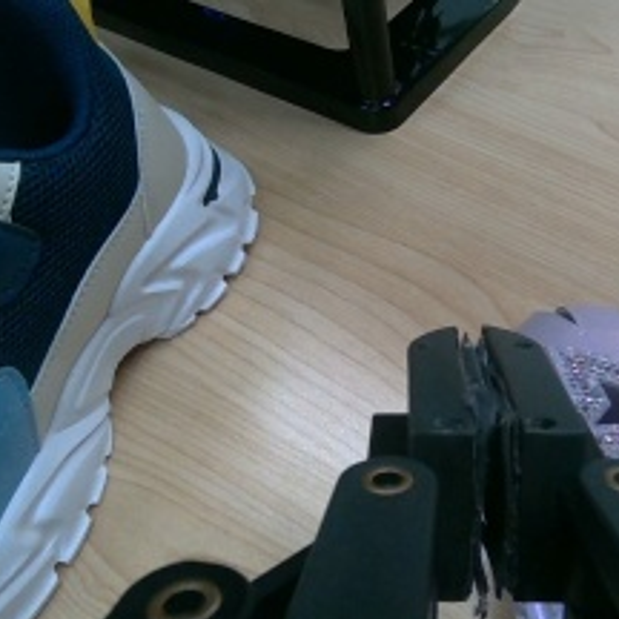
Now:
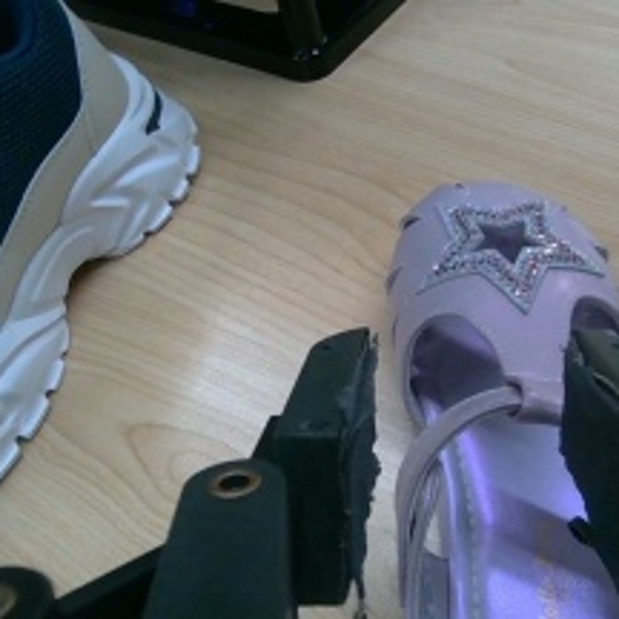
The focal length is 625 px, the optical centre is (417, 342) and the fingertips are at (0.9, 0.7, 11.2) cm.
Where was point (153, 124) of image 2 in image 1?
[211, 194]
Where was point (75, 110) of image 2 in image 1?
[132, 194]
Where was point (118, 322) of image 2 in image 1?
[166, 421]
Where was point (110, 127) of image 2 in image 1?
[166, 204]
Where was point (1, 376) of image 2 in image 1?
[40, 502]
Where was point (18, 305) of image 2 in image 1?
[61, 413]
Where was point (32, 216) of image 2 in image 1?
[81, 316]
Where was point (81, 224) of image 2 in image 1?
[131, 313]
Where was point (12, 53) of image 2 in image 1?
[67, 139]
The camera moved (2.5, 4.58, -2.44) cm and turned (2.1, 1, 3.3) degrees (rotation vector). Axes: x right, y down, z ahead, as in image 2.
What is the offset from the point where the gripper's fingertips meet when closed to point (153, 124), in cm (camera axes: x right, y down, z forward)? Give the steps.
In image 1: (211, 194)
Lens distortion: small
Without the rotation = (211, 194) rotated by (-2.1, -1, -3.3) degrees = (193, 230)
Shift in y = 230 − 124 = 106 px
Pixels from centre = 230 − 342 = -112 px
Depth = (focal length × move down − pixels from centre × move ahead) / shift = (625 × 4.58 − (-112) × (-2.44)) / 106 = (2862.5 − 273.28) / 106 = 2589.22 / 106 = 24.4 cm
Right of the camera = (x − centre x) × depth / focal length = (153 − 417) × 24.4 / 625 = -10.3 cm
Down from the camera = (y − centre y) × depth / focal length = (124 − 342) × 24.4 / 625 = -8.5 cm
Offset = (right, down, depth) − fingertips = (-10.3, -8.5, 24.4) − (0.9, 0.7, 11.2) = (-11.2, -9.2, 13.2) cm
Would the fingertips close on that exact spot? no
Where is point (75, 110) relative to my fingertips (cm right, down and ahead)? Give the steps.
In image 1: (132, 194)
Lens distortion: small
Without the rotation = (132, 194) rotated by (-2.1, -1, -3.3) degrees = (113, 234)
Shift in y = 234 − 110 = 124 px
Pixels from centre = 234 − 342 = -108 px
Depth = (focal length × move down − pixels from centre × move ahead) / shift = (625 × 4.58 − (-108) × (-2.44)) / 124 = (2862.5 − 263.52) / 124 = 2598.98 / 124 = 21.0 cm
Right of the camera ≈ -11.6 cm
Down from the camera ≈ -7.9 cm
Offset = (right, down, depth) − fingertips = (-11.6, -7.9, 21.0) − (0.9, 0.7, 11.2) = (-12.5, -8.6, 9.8) cm
Would the fingertips close on that exact spot? no
